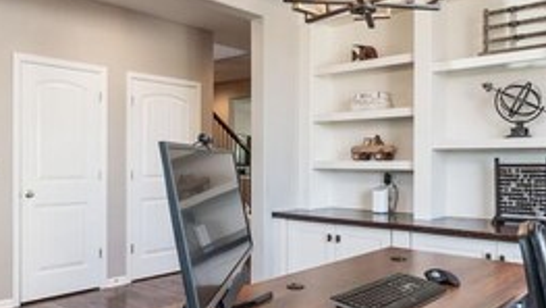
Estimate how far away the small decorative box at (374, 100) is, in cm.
401.6
